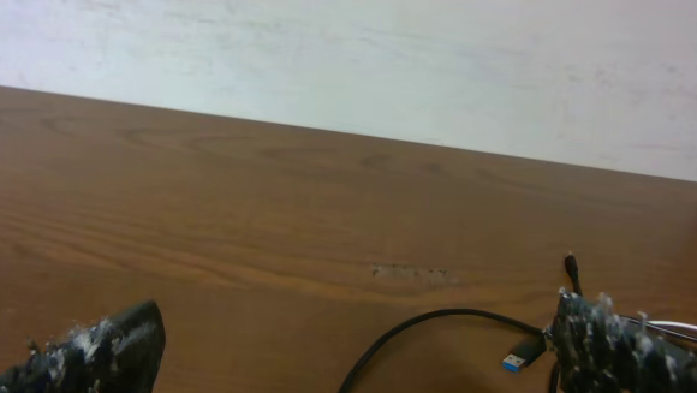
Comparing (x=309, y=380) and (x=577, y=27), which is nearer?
(x=309, y=380)

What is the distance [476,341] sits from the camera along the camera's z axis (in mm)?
302

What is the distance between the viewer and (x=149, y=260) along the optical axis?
13.14 inches

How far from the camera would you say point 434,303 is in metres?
0.332

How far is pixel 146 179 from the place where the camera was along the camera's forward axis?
0.439 m

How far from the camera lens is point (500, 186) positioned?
20.83 inches

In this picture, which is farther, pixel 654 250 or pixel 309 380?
pixel 654 250

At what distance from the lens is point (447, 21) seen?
534 millimetres

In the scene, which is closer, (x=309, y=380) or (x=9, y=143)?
(x=309, y=380)

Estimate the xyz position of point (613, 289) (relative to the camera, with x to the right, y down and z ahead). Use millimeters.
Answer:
(257, 90, 373)

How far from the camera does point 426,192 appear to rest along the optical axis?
49.2 cm

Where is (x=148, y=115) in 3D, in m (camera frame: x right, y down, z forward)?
(-0.301, -0.121, 0.586)

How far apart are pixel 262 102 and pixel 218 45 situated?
0.333ft

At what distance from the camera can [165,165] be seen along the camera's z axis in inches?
18.58

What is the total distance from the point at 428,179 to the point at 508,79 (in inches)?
7.93

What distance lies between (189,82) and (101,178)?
0.225 m

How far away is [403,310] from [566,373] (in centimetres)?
23.9

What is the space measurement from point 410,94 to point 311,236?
1.006ft

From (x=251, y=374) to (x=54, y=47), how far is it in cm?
59.2

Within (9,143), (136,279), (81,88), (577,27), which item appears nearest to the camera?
(136,279)

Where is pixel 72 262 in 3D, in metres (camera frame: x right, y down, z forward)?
(-0.228, 0.055, 0.321)

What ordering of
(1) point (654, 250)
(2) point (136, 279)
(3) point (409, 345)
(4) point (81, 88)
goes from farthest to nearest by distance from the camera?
1. (4) point (81, 88)
2. (1) point (654, 250)
3. (2) point (136, 279)
4. (3) point (409, 345)

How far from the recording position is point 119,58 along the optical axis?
0.576m
